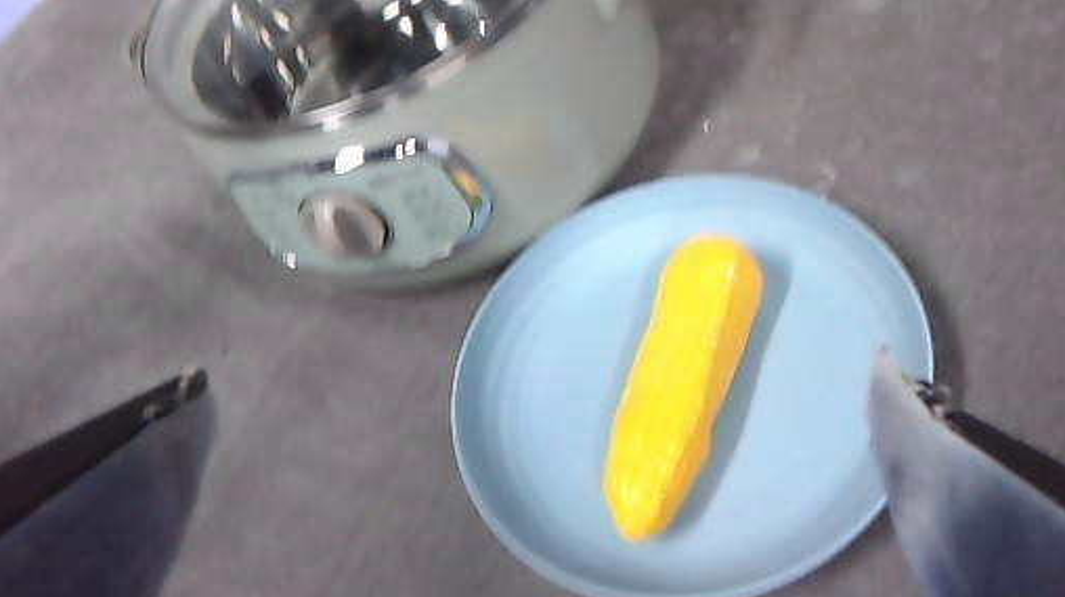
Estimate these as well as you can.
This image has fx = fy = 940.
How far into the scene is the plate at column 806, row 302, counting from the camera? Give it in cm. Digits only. 41
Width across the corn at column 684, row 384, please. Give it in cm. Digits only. 4
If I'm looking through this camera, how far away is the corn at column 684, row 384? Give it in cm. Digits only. 37
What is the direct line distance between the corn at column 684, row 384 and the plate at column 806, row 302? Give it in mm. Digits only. 79
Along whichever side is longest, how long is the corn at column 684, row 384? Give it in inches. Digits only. 5
